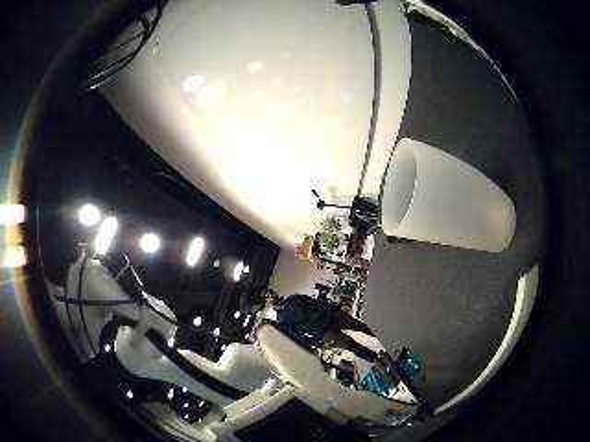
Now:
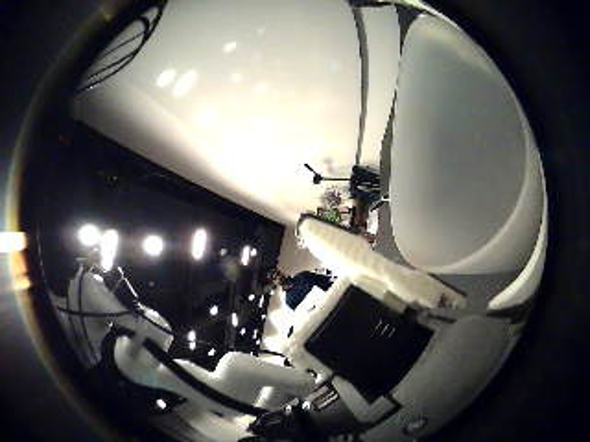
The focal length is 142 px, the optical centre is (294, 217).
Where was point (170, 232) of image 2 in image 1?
[168, 234]
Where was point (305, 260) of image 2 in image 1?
[296, 284]
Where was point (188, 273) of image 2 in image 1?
[179, 279]
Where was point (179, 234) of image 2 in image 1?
[177, 237]
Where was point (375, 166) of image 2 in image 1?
[374, 198]
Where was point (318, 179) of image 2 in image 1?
[321, 205]
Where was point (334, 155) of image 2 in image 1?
[338, 184]
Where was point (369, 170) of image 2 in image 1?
[369, 201]
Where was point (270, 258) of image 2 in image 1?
[261, 278]
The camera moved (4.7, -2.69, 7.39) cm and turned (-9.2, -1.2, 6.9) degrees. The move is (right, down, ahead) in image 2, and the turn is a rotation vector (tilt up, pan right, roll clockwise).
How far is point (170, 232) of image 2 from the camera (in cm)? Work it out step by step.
Same point in image 1: (168, 234)
Lens distortion: too large to triangulate
Depth ≈ 244.3 cm
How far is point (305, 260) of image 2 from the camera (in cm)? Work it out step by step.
Same point in image 1: (296, 284)
Lens distortion: small
Without the rotation = (296, 284) rotated by (9.2, 1.2, -6.9) degrees = (305, 257)
Shift in y = 257 - 260 = -3 px, too small to triangulate
Depth ≈ 637.8 cm
